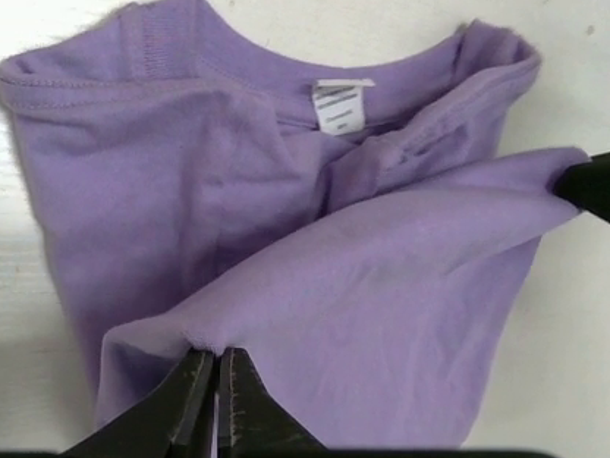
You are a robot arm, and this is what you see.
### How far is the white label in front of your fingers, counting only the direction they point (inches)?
About 6 inches.

